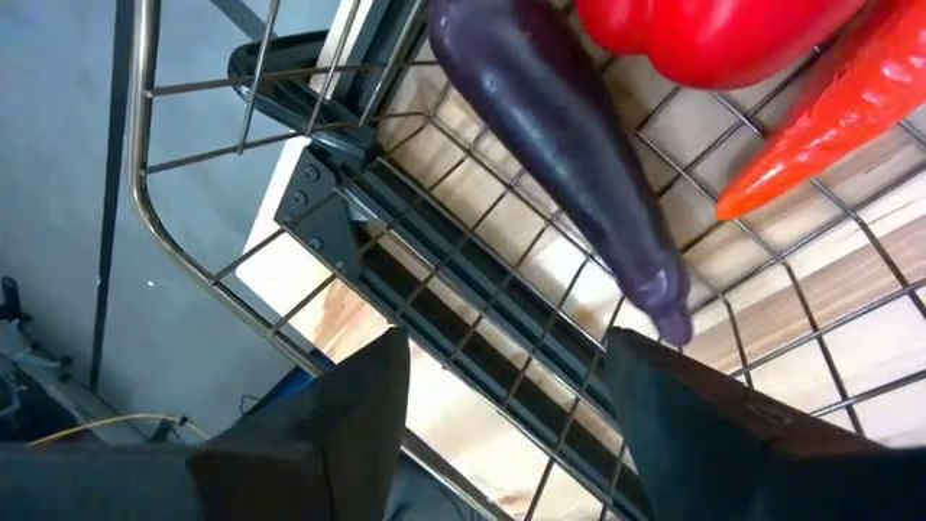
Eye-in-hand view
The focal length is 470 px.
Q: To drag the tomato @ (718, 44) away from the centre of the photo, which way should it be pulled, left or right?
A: right
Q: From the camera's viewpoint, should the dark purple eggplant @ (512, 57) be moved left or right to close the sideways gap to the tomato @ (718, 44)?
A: right
